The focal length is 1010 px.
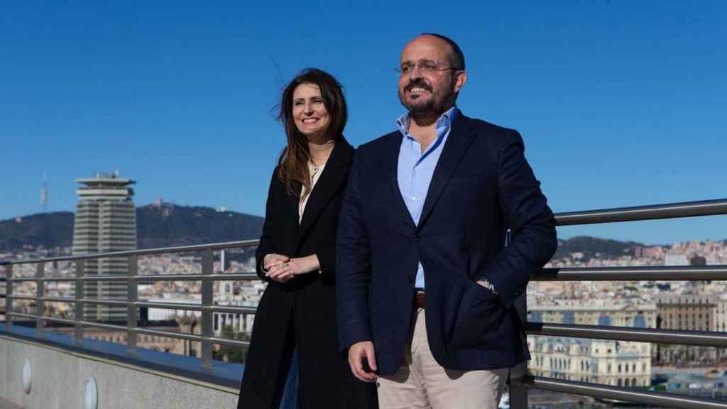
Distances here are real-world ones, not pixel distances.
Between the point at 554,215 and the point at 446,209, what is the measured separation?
22.3 inches

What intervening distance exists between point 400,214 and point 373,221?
0.10 m

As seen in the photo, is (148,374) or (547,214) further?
(148,374)

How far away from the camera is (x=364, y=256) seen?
2.64 m

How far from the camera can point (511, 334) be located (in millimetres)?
2428

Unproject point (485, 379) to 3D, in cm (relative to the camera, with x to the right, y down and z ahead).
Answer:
(29, 42, 243)

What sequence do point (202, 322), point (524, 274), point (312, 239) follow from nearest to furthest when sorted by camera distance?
1. point (524, 274)
2. point (312, 239)
3. point (202, 322)

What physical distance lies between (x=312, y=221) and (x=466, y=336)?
92cm

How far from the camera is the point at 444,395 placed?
245 cm

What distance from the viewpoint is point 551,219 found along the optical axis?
242cm

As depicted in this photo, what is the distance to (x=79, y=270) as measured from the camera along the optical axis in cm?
830

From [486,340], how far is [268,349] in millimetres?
1038

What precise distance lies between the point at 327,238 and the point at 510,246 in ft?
3.01

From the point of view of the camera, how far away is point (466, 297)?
2346mm

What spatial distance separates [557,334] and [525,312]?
0.63 ft

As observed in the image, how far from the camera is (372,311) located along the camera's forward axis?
2.54 m

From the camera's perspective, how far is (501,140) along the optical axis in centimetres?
246

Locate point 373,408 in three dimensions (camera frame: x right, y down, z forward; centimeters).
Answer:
(3, 58, 289)

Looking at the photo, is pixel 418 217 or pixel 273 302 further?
pixel 273 302

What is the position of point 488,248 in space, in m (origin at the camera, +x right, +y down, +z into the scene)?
(0.30, 0.11, 2.44)

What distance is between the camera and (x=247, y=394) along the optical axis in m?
3.29

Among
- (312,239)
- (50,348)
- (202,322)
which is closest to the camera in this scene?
(312,239)

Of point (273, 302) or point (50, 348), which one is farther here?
point (50, 348)
